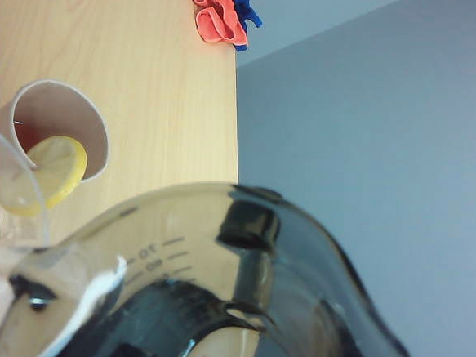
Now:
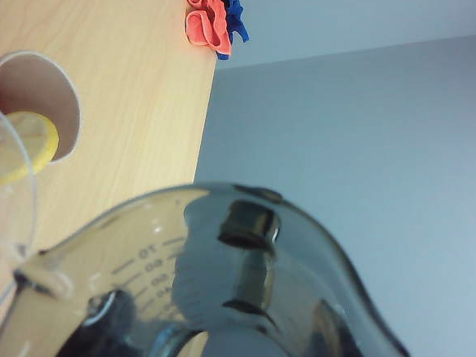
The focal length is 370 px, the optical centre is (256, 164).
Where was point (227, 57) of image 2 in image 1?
[245, 47]
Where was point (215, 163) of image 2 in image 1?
[260, 156]
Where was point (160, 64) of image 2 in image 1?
[180, 69]
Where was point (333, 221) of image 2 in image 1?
[391, 189]
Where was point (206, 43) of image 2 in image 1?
[221, 38]
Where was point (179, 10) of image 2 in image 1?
[187, 12]
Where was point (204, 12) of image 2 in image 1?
[212, 8]
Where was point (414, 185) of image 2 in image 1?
[471, 133]
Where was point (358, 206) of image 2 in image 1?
[414, 168]
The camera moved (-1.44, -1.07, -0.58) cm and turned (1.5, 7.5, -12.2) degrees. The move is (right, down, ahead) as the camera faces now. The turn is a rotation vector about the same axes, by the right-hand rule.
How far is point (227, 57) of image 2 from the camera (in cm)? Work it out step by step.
Match in image 1: (245, 47)
Lens distortion: small
With the camera's turn undone = (245, 47) rotated by (-1.5, -7.5, 12.2) degrees = (221, 52)
Shift in x = 221 - 227 = -6 px, too small to triangulate
Depth by eye ≈ 86.5 cm
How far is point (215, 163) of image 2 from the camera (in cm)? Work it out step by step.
Match in image 1: (260, 156)
Lens distortion: small
With the camera's turn undone = (260, 156) rotated by (-1.5, -7.5, 12.2) degrees = (212, 161)
Shift in x = 212 - 215 = -3 px, too small to triangulate
Depth by eye ≈ 203.7 cm
